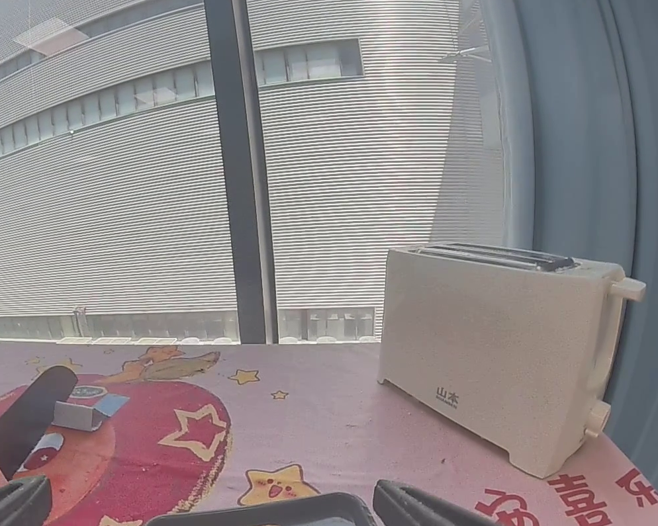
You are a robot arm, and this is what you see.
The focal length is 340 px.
Depth of the point at (x=420, y=458) from the viewer? A rough figure will do.
=> approximately 28 centimetres
Distance of the point at (x=467, y=495) from the lens? A rough figure will do.
=> approximately 24 centimetres
Which is closer to the camera if you compare the point at (x=237, y=435) and the point at (x=240, y=207)?
=> the point at (x=237, y=435)
How far away does the point at (x=108, y=107) sit from the point where this was shot? A rough figure will do.
=> approximately 79 centimetres
distance camera the point at (x=99, y=140)
A rough figure will do.
=> approximately 81 centimetres
Distance of the point at (x=301, y=437) from camera < 20 centimetres? (Y/N)
=> N
How much distance lies between the point at (x=240, y=207) and the point at (x=108, y=107), point to point? A rough figure will do.
=> approximately 50 centimetres
